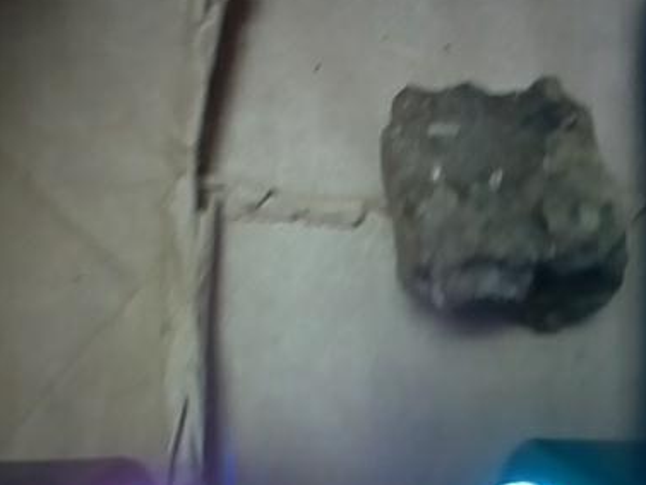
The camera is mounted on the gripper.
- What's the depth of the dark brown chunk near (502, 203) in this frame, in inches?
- 2.8 inches
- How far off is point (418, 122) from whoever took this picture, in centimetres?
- 7.9 centimetres
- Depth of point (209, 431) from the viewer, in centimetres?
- 9.9 centimetres
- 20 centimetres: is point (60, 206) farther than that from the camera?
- nope
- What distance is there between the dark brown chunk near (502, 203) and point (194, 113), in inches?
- 2.2 inches
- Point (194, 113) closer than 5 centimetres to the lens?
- nope
